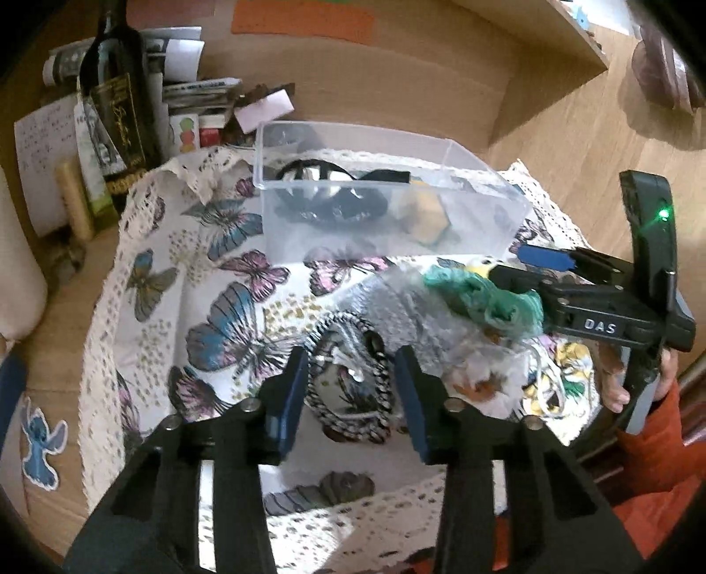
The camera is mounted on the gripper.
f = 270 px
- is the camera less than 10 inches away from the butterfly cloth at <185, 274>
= Yes
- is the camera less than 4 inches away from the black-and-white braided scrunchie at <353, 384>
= No
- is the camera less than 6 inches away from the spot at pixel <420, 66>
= No
